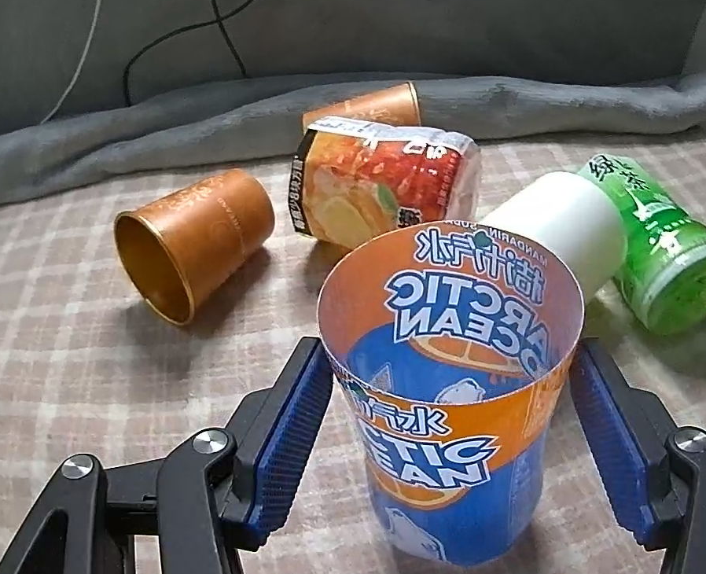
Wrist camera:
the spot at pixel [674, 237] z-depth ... 0.22 m
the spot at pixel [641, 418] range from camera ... 0.08 m
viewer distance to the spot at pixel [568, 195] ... 0.23 m
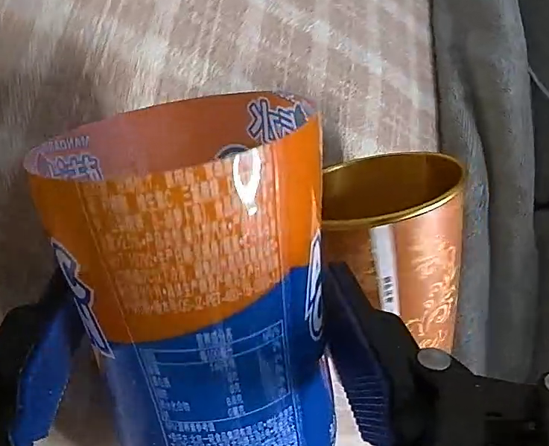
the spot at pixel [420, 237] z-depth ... 0.13 m
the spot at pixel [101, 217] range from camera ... 0.07 m
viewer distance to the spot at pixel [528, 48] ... 0.28 m
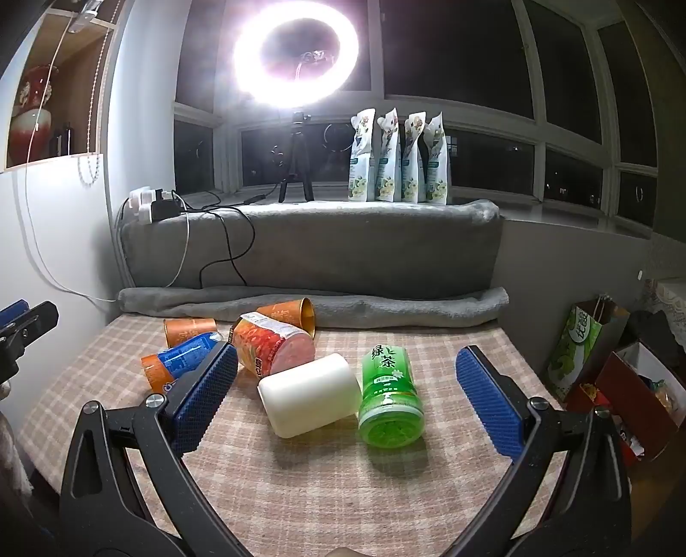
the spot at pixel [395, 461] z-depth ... 0.21 m
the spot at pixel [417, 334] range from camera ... 0.43 m
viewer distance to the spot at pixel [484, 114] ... 0.99 m
